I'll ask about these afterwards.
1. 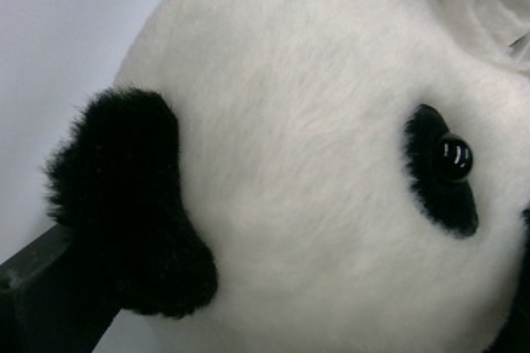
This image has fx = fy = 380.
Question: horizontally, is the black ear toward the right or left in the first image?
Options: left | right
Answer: left

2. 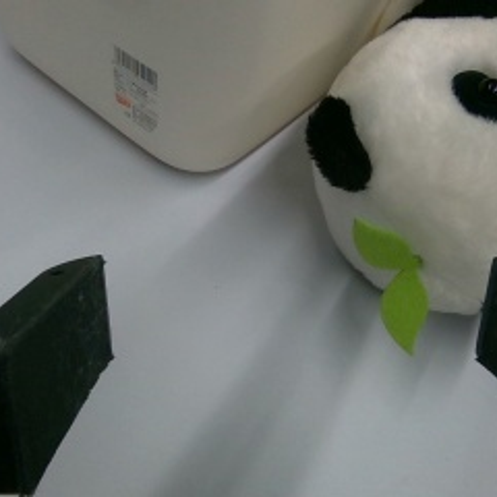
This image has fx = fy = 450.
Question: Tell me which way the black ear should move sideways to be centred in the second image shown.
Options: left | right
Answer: left

